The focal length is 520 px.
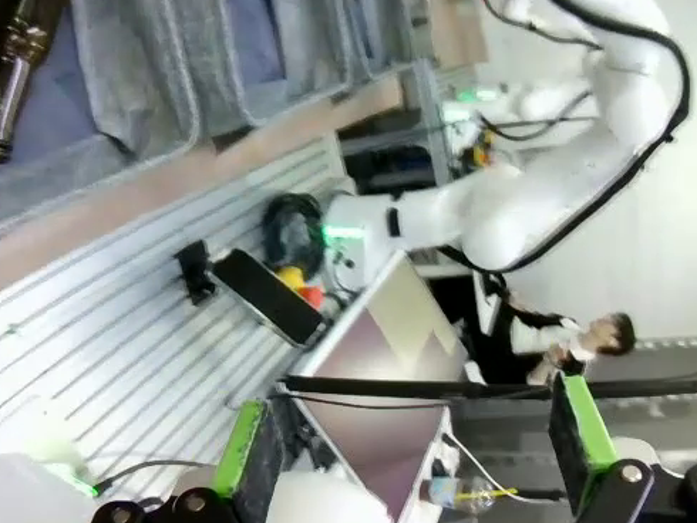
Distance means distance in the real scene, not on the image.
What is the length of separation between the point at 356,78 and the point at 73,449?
62.3cm

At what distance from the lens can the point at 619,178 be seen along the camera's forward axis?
0.739m

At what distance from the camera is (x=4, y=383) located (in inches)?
16.97

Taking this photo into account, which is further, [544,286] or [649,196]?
[544,286]

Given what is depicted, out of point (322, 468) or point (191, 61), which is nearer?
point (191, 61)

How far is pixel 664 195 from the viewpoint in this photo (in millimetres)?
2999

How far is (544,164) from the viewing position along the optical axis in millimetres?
808

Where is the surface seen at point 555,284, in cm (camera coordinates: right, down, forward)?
(153.1, 17.0, 360.2)

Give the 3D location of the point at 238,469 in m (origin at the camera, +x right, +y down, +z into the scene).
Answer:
(-0.025, 0.049, 0.112)

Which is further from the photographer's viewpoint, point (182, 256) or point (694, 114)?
point (694, 114)

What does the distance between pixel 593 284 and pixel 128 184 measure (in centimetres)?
363.7

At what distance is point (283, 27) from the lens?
2.116ft

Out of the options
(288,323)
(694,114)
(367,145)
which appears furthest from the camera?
(694,114)

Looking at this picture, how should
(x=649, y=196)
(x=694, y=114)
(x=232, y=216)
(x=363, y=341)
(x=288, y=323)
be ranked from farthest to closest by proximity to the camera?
(x=649, y=196), (x=694, y=114), (x=363, y=341), (x=232, y=216), (x=288, y=323)

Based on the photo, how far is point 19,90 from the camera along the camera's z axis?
286 millimetres

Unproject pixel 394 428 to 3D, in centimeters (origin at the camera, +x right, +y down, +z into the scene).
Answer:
(9.7, 34.0, 101.3)

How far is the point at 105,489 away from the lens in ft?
1.605

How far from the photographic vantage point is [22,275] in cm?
33.0

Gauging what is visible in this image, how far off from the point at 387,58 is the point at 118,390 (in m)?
0.771

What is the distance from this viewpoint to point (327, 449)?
0.856 meters

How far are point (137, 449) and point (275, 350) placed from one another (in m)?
0.328

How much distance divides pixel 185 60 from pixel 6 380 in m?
0.364

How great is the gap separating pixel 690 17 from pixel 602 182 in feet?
9.220
